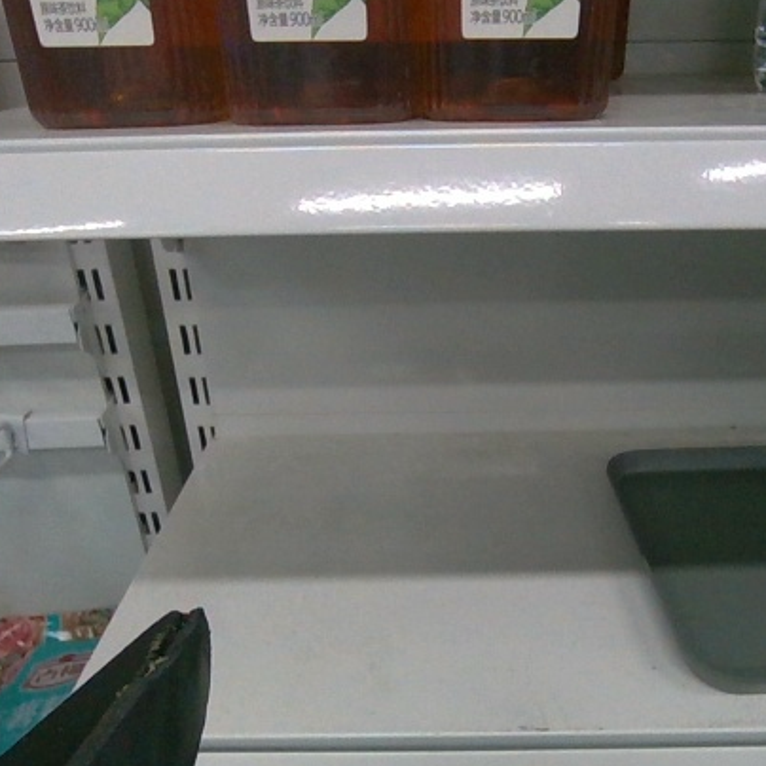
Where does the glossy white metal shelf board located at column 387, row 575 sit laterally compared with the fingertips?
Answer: left: 4.4 cm
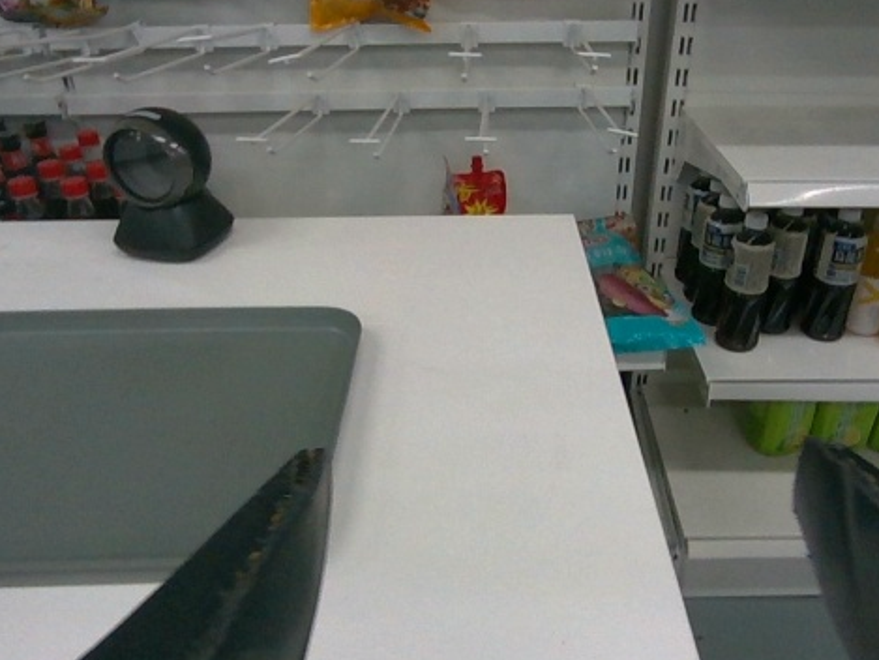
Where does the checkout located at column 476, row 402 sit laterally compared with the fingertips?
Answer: left: 2.3 cm
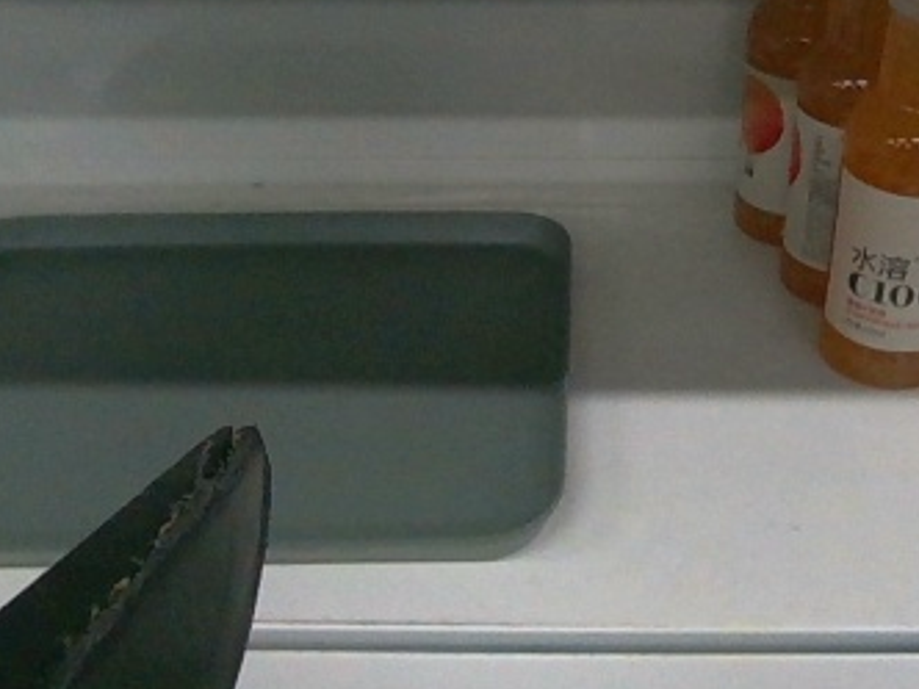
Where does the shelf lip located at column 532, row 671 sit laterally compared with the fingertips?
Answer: left: 3.8 cm
